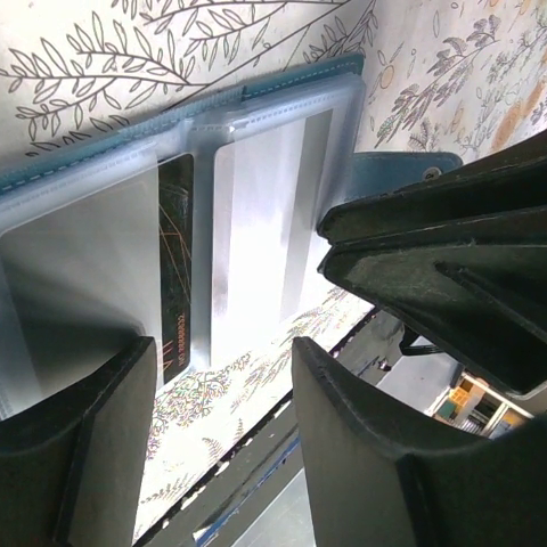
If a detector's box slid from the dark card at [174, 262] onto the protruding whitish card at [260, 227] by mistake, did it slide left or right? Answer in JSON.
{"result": "right"}

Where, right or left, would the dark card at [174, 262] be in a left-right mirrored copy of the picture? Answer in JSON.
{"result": "right"}

